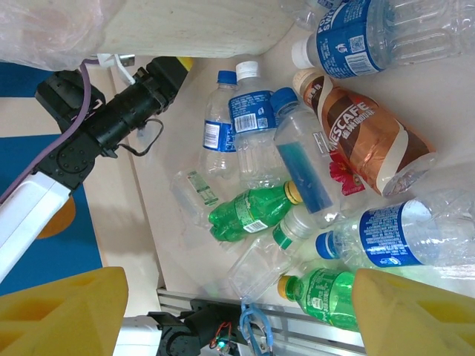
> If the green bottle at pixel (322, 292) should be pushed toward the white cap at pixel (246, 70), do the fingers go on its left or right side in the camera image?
right
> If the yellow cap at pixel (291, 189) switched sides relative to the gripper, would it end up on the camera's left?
yes
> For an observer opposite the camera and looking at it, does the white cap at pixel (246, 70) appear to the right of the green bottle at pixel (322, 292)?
yes
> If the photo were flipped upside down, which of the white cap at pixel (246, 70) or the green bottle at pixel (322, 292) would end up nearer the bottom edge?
the white cap
